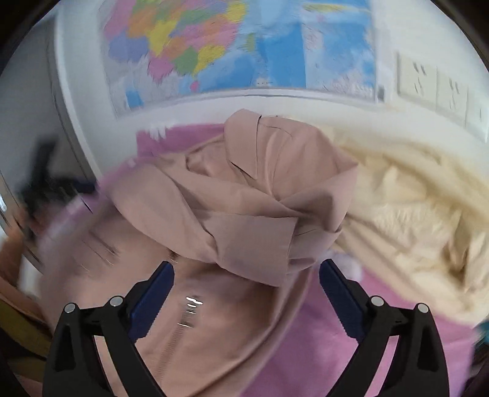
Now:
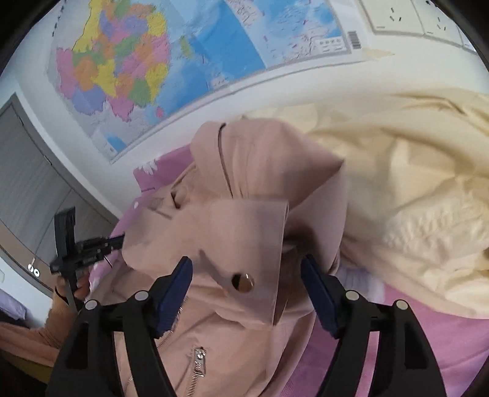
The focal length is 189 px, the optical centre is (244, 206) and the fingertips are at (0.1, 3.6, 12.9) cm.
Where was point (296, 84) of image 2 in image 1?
[323, 109]
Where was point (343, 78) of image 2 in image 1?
[361, 118]
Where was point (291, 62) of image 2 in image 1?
[327, 92]
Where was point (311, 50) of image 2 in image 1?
[346, 89]
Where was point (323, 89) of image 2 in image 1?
[342, 120]
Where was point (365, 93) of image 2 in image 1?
[372, 134]
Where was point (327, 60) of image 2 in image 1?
[355, 101]
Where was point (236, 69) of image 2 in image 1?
[282, 79]
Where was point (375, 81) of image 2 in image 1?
[383, 128]
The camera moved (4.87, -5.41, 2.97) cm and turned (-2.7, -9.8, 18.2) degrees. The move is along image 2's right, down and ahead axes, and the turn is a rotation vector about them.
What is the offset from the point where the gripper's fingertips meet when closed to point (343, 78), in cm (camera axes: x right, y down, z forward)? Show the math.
In image 1: (361, 118)
Lens distortion: large, but it mostly cancels out here
Corrected for the turn = (361, 118) rotated by (2.7, 9.8, -18.2) degrees = (373, 52)
Shift in x = 373 - 343 = 30 px
Pixels from centre = 373 - 244 = 129 px
Depth = (focal length × move right - pixels from centre × move ahead) / shift = (189 × 4.87 - 129 × 2.97) / 30 = (920.43 - 383.13) / 30 = 537.3 / 30 = 17.9 cm
Right of the camera ≈ 13.0 cm
Down from the camera ≈ -16.8 cm
Offset = (right, down, depth) - fingertips = (13.0, -16.8, 17.9) - (0.1, 3.6, 12.9) = (12.9, -20.4, 5.0) cm
If I closed now, would that point be between the fingertips? no
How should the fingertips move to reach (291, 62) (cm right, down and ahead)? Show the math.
In image 1: (327, 92)
Lens distortion: too large to triangulate
Estimated depth ≈ 18.7 cm
Right of the camera ≈ 6.0 cm
Down from the camera ≈ -18.7 cm
Offset = (right, down, depth) - fingertips = (6.0, -18.7, 18.7) - (0.1, 3.6, 12.9) = (5.9, -22.3, 5.8) cm
If I closed now, would that point be between the fingertips? no
